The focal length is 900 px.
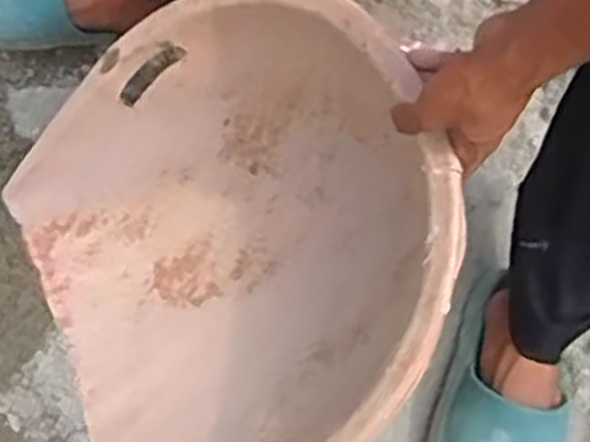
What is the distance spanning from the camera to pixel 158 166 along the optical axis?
91.7 cm

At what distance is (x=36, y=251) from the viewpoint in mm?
910

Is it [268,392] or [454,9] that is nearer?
[268,392]

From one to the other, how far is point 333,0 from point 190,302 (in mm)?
324

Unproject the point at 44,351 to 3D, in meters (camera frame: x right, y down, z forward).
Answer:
(-0.252, 0.132, 0.885)

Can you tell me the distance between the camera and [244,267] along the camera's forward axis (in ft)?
2.875

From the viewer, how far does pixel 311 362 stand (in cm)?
81.6

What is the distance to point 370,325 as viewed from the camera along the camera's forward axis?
0.807 metres

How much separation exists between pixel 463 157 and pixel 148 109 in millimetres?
373

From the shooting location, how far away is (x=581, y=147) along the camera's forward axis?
80.4 centimetres

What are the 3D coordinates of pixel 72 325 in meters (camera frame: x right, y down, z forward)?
(-0.224, 0.106, 0.889)

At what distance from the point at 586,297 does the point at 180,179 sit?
1.306ft

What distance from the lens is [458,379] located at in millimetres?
932

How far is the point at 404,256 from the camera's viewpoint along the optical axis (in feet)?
2.678

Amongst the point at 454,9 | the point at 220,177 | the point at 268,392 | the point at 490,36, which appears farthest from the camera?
the point at 454,9

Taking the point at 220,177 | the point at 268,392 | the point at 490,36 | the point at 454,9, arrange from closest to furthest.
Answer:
the point at 490,36
the point at 268,392
the point at 220,177
the point at 454,9

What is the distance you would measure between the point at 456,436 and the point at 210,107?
1.323 ft

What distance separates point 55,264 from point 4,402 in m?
0.150

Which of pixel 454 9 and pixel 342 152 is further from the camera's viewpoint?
pixel 454 9

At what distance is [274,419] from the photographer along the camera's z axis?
0.801 m

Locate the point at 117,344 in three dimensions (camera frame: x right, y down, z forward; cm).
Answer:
(-17.5, 12.3, 87.7)

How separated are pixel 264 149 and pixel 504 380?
32.1cm

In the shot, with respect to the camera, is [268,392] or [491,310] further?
[491,310]
